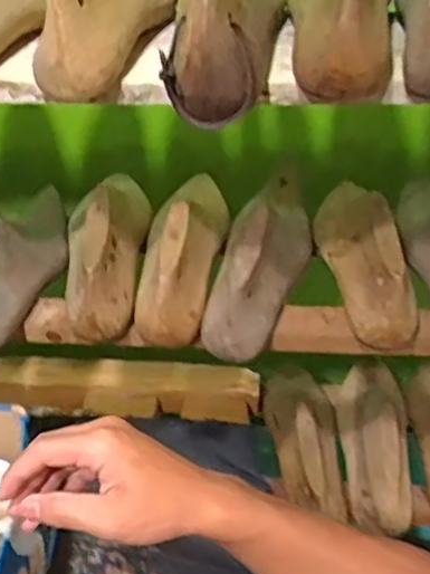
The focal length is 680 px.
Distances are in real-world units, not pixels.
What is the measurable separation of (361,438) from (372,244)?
0.866 ft

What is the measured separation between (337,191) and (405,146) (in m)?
0.20

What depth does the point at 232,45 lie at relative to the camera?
403 millimetres

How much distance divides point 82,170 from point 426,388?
52.1 cm

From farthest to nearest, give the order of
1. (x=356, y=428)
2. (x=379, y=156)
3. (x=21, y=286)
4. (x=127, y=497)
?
(x=379, y=156) > (x=356, y=428) > (x=21, y=286) > (x=127, y=497)

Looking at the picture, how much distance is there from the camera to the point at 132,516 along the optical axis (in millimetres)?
403

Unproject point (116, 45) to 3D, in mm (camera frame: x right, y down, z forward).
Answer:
(-65, -159, 454)

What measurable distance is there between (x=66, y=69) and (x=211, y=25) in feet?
0.32

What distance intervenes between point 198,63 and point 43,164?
55.9cm

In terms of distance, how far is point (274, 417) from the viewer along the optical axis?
76.9cm

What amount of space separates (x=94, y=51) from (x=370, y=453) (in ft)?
1.56

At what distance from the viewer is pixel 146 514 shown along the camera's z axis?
1.327 ft

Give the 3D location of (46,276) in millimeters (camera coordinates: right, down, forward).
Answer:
(-151, -9, 601)

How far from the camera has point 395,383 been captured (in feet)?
2.68

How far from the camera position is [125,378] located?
0.81 metres

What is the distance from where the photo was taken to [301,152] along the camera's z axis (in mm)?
837

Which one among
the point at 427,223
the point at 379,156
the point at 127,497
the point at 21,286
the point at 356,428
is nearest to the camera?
the point at 127,497

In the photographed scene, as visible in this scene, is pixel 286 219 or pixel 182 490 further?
pixel 286 219

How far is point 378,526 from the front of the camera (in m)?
0.66

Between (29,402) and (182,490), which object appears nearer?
(182,490)

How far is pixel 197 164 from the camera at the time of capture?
89.9 centimetres

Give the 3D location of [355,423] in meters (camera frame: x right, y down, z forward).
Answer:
(0.159, 0.155, 0.759)

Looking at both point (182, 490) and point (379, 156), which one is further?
point (379, 156)
